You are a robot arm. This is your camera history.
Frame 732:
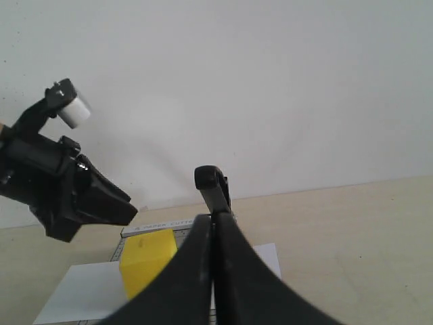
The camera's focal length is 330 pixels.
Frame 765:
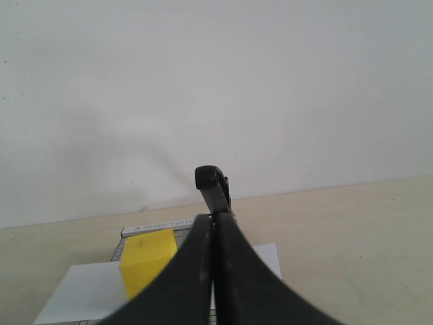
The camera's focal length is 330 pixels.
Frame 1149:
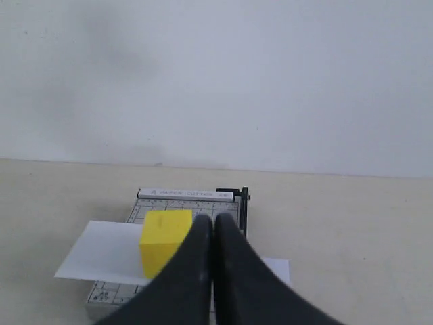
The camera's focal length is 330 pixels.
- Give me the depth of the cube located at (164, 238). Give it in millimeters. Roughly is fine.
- about 396 mm
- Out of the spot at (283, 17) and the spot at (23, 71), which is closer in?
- the spot at (283, 17)
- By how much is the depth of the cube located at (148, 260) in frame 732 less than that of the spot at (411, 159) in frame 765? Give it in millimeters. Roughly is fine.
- 267 mm
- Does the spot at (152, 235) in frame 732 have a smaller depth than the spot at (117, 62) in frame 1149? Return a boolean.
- true
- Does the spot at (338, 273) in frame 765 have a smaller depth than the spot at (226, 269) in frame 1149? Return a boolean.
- false
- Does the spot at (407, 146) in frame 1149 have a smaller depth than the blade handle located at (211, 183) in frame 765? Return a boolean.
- false
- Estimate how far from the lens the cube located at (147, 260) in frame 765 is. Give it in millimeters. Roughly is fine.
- about 374 mm
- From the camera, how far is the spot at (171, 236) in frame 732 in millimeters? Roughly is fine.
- about 415 mm
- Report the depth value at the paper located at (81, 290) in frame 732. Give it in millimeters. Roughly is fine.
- about 440 mm
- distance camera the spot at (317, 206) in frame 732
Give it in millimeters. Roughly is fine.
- about 610 mm
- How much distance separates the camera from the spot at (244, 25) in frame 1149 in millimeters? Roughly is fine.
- about 546 mm
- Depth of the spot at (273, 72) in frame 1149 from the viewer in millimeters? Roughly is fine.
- about 579 mm
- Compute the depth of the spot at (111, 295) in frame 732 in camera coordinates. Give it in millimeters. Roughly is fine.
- about 419 mm
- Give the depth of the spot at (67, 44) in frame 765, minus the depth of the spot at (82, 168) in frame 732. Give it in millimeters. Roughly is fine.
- 276 mm
